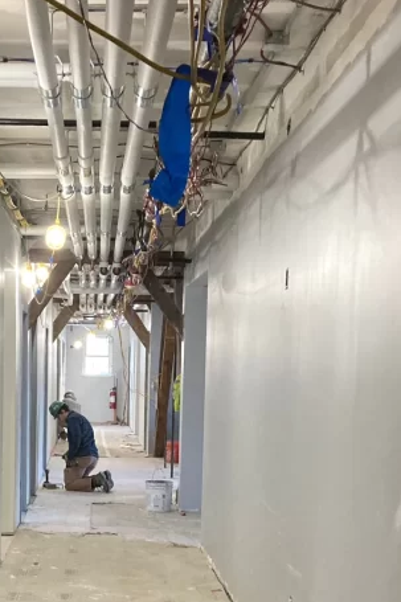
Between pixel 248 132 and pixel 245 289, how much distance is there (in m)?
0.94

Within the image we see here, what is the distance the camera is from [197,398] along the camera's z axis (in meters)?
8.28

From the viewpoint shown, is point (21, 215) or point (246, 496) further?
point (21, 215)

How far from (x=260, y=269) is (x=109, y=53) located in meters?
1.83

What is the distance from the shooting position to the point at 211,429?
620 cm

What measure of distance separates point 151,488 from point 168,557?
1898 mm

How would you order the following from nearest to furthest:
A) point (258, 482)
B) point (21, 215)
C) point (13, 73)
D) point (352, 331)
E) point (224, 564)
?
point (352, 331)
point (13, 73)
point (258, 482)
point (224, 564)
point (21, 215)

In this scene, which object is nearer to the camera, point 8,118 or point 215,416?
point 8,118

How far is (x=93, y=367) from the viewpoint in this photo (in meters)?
21.9

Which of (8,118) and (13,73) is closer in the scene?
(13,73)

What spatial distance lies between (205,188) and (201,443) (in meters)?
3.33

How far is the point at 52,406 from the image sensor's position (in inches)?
393

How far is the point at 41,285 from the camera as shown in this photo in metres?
8.86

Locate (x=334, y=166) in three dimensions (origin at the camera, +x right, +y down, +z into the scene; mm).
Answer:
(504, -506, 3129)

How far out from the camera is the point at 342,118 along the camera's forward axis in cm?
307

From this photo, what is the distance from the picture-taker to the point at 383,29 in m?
2.66

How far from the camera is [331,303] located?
120 inches

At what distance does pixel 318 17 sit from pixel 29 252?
5.67 meters

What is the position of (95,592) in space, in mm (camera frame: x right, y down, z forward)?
(-681, 1902, 5002)

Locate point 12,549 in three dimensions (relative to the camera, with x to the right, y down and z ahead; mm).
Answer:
(-1502, 1989, 6115)

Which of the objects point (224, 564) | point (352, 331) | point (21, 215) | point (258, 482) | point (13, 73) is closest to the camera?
point (352, 331)

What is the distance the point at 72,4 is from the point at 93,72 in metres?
1.07

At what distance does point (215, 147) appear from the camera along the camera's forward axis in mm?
4915
